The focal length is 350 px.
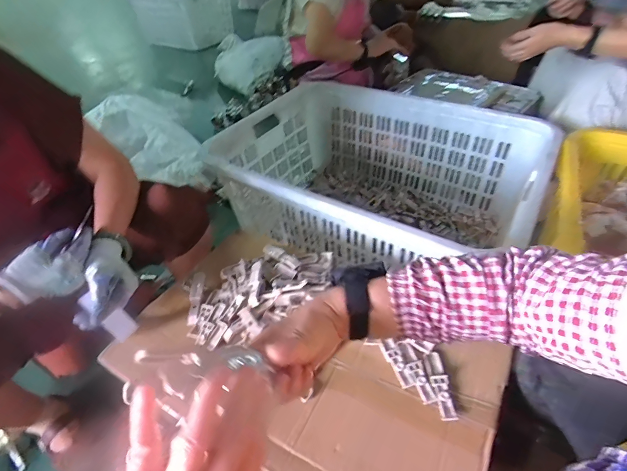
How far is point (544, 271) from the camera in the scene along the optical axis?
1.020 feet

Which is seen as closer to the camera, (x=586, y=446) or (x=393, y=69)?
(x=586, y=446)

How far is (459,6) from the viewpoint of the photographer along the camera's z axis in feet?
5.418

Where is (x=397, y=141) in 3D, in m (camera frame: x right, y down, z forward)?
(0.279, -0.310, 1.132)

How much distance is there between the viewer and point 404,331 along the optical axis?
1.184 feet

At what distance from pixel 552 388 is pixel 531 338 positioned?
0.156 metres

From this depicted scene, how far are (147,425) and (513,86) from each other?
146.1cm

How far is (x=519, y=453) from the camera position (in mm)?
700

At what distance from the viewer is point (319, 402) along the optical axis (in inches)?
19.70

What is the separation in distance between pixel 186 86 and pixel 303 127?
54.49 inches

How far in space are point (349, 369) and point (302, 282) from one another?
16.4 centimetres

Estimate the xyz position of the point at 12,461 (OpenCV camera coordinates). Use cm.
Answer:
(-66.6, 50.2, 78.0)

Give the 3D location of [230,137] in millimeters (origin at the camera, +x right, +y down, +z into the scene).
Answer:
(-241, -285, 1012)

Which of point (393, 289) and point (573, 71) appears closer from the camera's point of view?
point (393, 289)

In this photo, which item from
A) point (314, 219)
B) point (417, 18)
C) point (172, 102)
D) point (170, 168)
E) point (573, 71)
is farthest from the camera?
point (172, 102)

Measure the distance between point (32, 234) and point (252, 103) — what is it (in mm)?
1301

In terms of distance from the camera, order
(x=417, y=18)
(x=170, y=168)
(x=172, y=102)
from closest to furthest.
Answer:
1. (x=170, y=168)
2. (x=417, y=18)
3. (x=172, y=102)

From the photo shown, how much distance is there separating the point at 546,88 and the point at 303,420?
1335mm

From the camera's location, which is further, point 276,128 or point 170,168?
point 170,168

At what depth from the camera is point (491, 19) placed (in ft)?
5.705

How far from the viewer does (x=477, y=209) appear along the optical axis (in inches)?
42.77

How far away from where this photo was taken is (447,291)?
0.342 m

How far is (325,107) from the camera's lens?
3.974 ft
